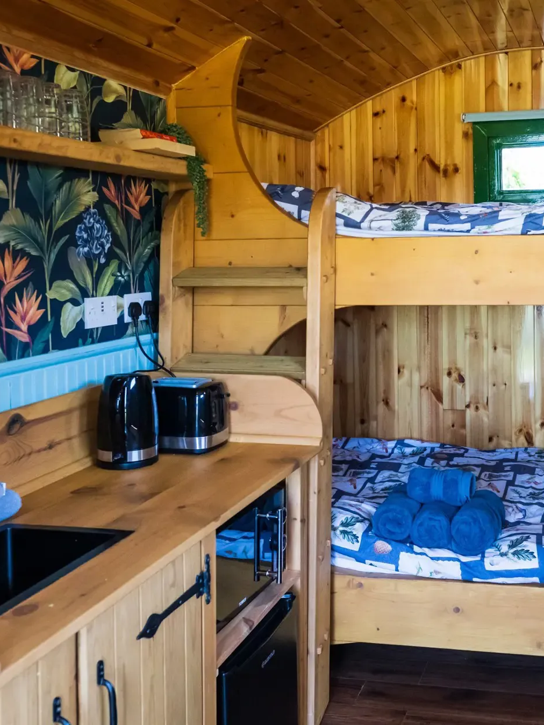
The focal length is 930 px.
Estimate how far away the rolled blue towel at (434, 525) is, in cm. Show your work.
Opposite edges: (434, 501), (434, 548)
Real size ≈ 14.0 cm
Size in pixels = 548 - 501 = 47 px
Depth = focal length * real size / size in pixels = 930 * 14.0 / 47 = 277.0 cm
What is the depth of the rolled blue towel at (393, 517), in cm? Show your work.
Opposite edges: (402, 492), (387, 540)
Real size ≈ 15.1 cm
Size in pixels = sqrt((402 - 387)^2 + (540 - 492)^2) = 50 px
Depth = focal length * real size / size in pixels = 930 * 15.1 / 50 = 280.9 cm
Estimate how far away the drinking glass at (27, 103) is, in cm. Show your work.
Opposite edges: (30, 76), (28, 130)
Real size ≈ 11.7 cm
Size in pixels = sqrt((30 - 28)^2 + (130 - 76)^2) = 54 px
Depth = focal length * real size / size in pixels = 930 * 11.7 / 54 = 201.5 cm
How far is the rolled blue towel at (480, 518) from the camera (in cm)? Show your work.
Opposite edges: (478, 490), (478, 555)
Real size ≈ 19.2 cm
Size in pixels = 555 - 490 = 65 px
Depth = focal length * real size / size in pixels = 930 * 19.2 / 65 = 274.7 cm
